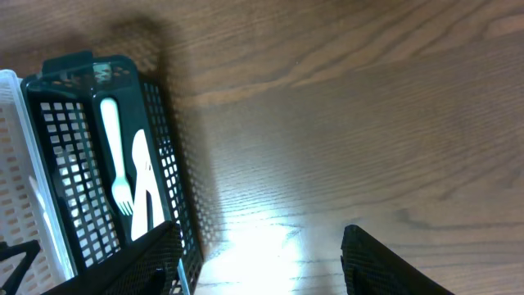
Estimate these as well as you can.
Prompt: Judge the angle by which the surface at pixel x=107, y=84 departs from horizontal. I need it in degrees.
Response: 83 deg

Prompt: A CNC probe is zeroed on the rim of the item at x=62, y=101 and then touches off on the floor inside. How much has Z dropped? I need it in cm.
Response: 8 centimeters

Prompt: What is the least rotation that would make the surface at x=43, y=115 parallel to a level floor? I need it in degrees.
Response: 89 deg

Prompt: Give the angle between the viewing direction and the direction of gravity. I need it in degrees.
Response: 10 deg

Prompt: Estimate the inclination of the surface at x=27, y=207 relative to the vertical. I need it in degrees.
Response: 6 deg

